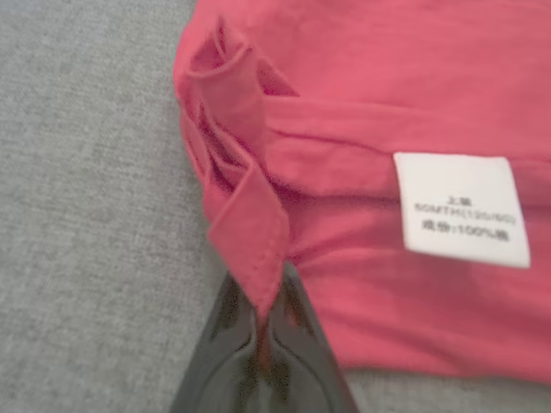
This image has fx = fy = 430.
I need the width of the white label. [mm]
27 millimeters.

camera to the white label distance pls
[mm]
93 millimeters.

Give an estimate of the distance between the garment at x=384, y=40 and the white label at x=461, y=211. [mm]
84 millimeters.

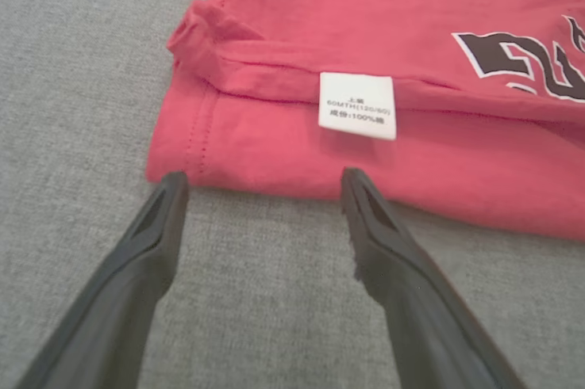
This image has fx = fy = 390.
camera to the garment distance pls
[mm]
153 millimeters.

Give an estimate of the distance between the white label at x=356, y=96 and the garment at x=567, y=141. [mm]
93 millimeters.

